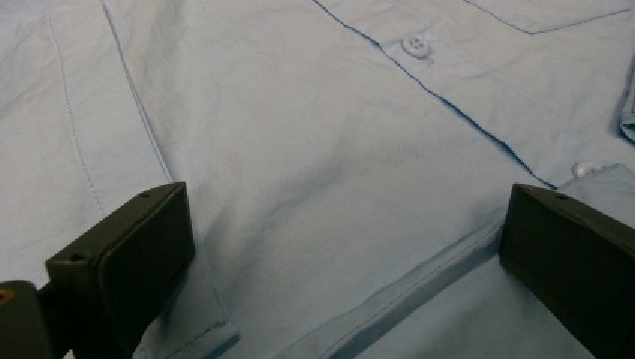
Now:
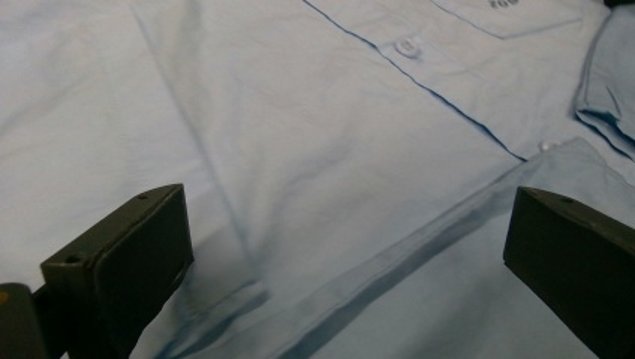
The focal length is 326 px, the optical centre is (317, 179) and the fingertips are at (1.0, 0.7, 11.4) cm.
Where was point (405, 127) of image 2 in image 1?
[409, 144]
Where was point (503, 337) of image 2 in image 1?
out of view
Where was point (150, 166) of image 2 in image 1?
[108, 187]
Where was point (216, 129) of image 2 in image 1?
[188, 144]
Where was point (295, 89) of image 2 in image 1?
[283, 96]
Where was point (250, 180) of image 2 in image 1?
[223, 208]
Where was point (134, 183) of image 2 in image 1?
[89, 207]
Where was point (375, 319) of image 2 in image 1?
out of view
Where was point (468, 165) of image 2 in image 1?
[482, 192]
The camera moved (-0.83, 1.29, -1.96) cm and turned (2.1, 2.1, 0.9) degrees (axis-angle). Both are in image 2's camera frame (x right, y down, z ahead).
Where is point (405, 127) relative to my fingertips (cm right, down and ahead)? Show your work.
In image 1: (409, 144)
Lens distortion: small
With the camera's turn undone = (409, 144) rotated by (-2.1, -2.1, -0.9) degrees = (395, 155)
Shift in y = 155 - 127 = 28 px
Pixels from centre = 155 - 179 = -24 px
Depth = (focal length · move down - pixels from centre · move ahead) / shift = (326 · 1.29 - (-24) · (-1.96)) / 28 = (420.54 - 47.04) / 28 = 373.5 / 28 = 13.3 cm
Right of the camera = (x - centre x) · depth / focal length = (405 - 317) · 13.3 / 326 = 3.6 cm
Down from the camera = (y - centre y) · depth / focal length = (127 - 179) · 13.3 / 326 = -2.1 cm
Offset = (right, down, depth) - fingertips = (3.6, -2.1, 13.3) - (1.0, 0.7, 11.4) = (2.6, -2.8, 1.9) cm
Between the fingers? no
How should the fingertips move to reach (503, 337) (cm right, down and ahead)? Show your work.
In image 1: out of view, so can't triangulate
Depth ≈ 9.5 cm
Right of the camera = (x - centre x) · depth / focal length = (503 - 317) · 9.5 / 326 = 5.4 cm
Down from the camera = (y - centre y) · depth / focal length = (337 - 179) · 9.5 / 326 = 4.6 cm
Offset = (right, down, depth) - fingertips = (5.4, 4.6, 9.5) - (1.0, 0.7, 11.4) = (4.4, 3.9, -1.9) cm
Between the fingers? no
